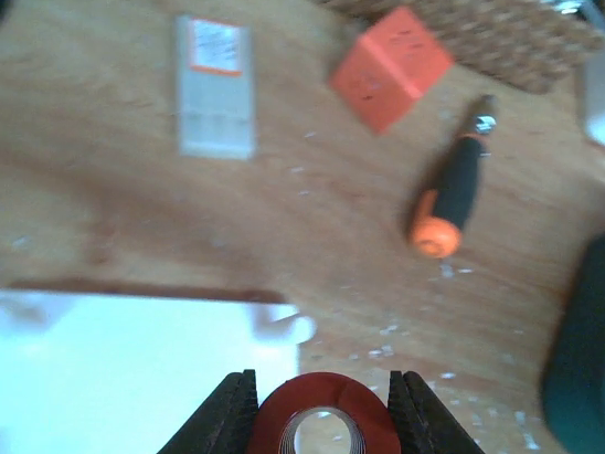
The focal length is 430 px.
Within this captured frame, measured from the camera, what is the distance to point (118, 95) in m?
0.282

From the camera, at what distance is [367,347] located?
290 mm

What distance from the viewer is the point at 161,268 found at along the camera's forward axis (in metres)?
0.258

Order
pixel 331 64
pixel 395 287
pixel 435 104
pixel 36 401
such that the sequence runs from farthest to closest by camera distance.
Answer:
pixel 435 104 → pixel 331 64 → pixel 395 287 → pixel 36 401

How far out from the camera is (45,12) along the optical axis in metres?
0.282

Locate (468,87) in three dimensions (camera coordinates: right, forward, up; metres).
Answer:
(0.160, 0.411, 0.134)

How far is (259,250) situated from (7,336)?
0.142 metres

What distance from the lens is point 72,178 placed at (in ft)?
0.841

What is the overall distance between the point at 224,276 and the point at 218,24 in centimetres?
17.4

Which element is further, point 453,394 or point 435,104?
point 435,104

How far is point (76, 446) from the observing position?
20.5 centimetres

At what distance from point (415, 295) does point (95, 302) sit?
213 millimetres

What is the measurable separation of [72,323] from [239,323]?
8.6 cm

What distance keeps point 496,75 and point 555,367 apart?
0.271m

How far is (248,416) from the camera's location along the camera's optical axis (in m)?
0.082

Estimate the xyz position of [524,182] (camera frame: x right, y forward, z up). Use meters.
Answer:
(0.212, 0.401, 0.042)

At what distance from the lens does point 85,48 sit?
0.932 feet

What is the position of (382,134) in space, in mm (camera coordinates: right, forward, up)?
(66, 354, 76)

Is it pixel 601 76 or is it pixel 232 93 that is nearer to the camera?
pixel 232 93

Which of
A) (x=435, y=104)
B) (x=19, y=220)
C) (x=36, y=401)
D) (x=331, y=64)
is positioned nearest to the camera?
(x=36, y=401)

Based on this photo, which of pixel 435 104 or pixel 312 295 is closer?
pixel 312 295

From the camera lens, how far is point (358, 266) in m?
0.307

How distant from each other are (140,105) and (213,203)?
0.079 metres
